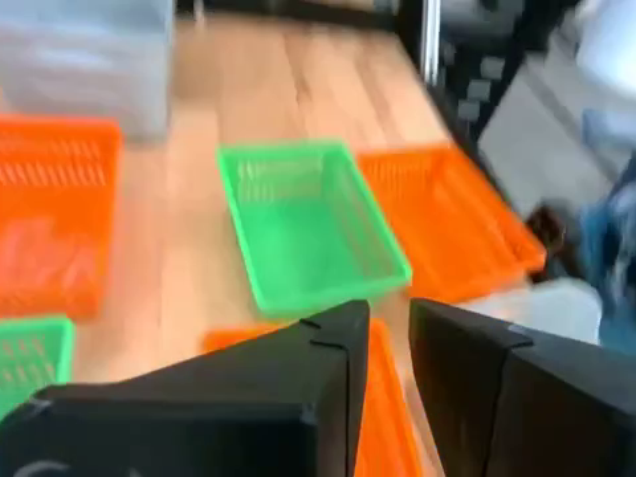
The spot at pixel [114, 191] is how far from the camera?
roughly 346 mm

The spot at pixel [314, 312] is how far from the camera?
roughly 290 mm

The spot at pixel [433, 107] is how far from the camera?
roughly 594 mm

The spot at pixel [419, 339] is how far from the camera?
roughly 83 mm

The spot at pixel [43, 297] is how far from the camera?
roughly 276 mm

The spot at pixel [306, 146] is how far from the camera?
roughly 379 mm

